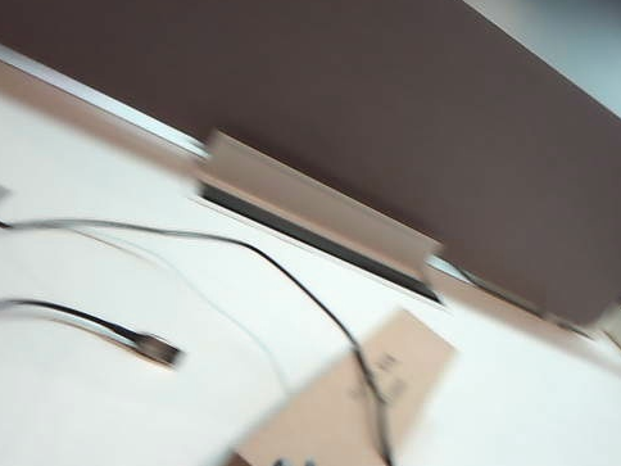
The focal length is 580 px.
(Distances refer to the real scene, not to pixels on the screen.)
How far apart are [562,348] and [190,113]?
69.2 centimetres

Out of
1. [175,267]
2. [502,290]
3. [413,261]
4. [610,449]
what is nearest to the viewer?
[175,267]

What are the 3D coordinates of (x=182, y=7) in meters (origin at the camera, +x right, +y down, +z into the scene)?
(-0.149, -0.264, 0.707)

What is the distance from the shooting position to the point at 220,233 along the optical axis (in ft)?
2.067

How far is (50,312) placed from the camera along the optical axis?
1.284 ft

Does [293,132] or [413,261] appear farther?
[413,261]

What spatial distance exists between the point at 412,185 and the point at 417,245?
0.299ft

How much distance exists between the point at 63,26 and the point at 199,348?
467 millimetres

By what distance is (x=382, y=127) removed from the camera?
802 mm

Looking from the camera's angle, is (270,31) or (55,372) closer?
(55,372)

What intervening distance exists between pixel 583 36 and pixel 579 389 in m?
2.329

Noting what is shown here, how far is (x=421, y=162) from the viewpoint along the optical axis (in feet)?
2.737

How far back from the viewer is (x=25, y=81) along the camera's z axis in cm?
70.9

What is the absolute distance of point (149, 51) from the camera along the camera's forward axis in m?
0.728

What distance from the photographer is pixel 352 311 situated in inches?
25.00

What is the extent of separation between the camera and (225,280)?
55.0cm

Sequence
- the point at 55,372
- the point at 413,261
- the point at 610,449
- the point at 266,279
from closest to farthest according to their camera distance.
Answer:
the point at 55,372 → the point at 266,279 → the point at 610,449 → the point at 413,261

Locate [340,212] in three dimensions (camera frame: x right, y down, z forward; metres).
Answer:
(0.042, -0.029, 0.818)

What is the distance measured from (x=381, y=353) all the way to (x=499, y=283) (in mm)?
605

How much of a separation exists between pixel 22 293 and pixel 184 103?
420 millimetres

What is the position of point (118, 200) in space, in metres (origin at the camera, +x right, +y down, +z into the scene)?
(-0.183, -0.030, 0.576)

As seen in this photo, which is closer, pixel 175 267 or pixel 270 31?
pixel 175 267

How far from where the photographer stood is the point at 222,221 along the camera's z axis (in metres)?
0.661
